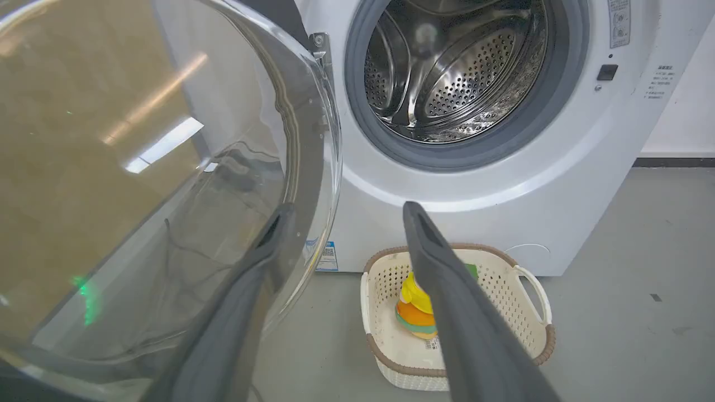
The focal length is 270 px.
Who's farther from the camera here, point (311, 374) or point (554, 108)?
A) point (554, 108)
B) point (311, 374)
B
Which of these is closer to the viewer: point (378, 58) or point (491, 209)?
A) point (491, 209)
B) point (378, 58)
A
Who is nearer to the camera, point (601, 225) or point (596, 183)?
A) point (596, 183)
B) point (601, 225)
A
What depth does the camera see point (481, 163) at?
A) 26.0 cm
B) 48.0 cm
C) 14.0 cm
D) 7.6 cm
B
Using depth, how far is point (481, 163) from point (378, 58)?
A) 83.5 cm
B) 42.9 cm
B
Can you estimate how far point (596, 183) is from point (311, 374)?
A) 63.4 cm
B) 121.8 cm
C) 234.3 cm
A
